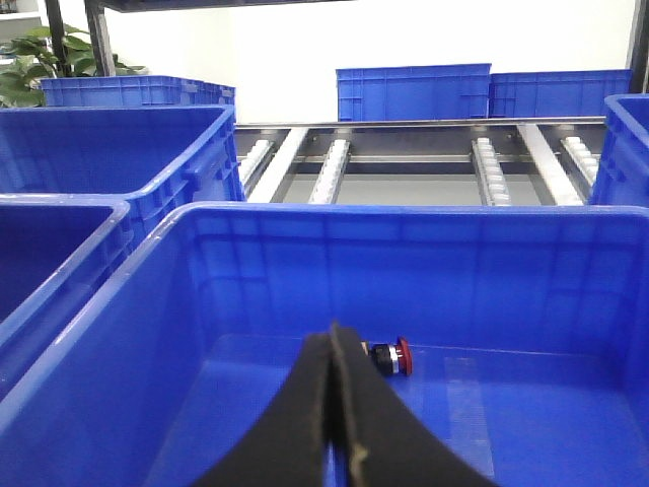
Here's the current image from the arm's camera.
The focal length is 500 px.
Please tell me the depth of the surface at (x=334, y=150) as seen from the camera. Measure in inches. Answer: 42.6 in.
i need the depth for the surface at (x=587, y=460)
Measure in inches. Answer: 16.2 in.
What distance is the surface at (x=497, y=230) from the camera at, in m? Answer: 0.441 m.
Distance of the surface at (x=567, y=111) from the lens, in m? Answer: 1.734 m.
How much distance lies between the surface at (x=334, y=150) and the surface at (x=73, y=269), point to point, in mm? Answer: 749 mm.
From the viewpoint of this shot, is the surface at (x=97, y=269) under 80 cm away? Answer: Yes.
